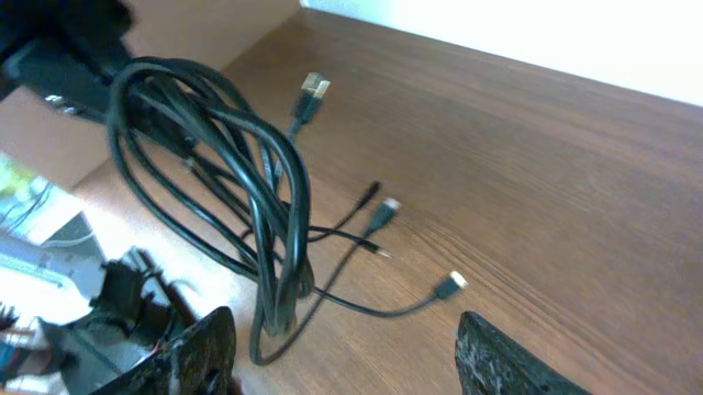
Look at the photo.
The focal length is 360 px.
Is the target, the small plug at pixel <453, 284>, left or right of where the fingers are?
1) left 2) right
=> 2
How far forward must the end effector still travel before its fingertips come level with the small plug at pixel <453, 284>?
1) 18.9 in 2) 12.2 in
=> 2
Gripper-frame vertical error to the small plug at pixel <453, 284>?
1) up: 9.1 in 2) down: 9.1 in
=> 2
